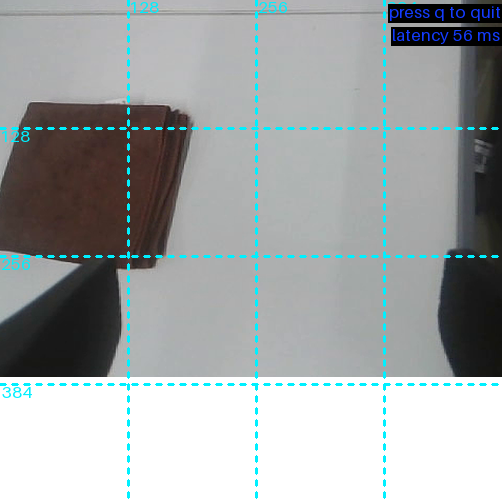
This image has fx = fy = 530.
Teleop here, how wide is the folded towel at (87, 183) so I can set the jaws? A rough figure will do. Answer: 172 mm
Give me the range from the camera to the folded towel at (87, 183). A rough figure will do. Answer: 485 mm
